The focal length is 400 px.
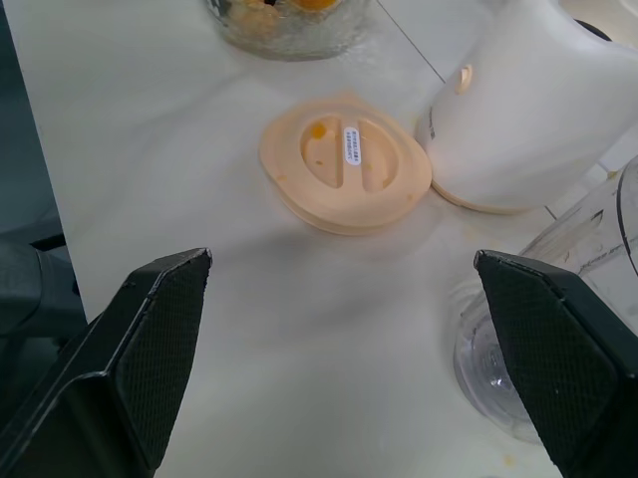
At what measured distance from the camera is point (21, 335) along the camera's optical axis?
0.406 m

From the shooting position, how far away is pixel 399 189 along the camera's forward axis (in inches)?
11.76

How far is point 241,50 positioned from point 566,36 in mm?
270

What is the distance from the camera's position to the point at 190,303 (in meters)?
0.087

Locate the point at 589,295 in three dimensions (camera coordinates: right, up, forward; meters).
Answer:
(0.049, -0.010, 0.070)

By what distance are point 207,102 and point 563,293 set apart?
0.323 m

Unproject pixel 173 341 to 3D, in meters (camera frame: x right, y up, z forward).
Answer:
(-0.027, -0.020, 0.076)

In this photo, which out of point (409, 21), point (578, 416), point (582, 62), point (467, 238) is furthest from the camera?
point (409, 21)

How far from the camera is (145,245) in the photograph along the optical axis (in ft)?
0.859

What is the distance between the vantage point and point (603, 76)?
22.5cm

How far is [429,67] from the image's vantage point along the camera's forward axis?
422 millimetres

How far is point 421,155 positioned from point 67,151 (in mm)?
271

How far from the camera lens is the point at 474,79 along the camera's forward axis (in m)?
0.277

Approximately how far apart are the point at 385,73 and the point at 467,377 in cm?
30.1

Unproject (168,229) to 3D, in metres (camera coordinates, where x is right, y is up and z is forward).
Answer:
(-0.101, 0.006, 0.270)

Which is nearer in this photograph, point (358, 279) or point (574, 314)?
point (574, 314)

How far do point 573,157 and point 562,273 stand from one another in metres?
0.245

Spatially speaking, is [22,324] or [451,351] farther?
[22,324]

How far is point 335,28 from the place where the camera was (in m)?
0.403

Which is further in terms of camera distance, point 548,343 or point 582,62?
point 582,62

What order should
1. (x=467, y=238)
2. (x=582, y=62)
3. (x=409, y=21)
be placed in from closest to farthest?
(x=582, y=62) → (x=467, y=238) → (x=409, y=21)

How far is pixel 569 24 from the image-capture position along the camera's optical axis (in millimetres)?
220

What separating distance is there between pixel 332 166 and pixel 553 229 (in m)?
0.166
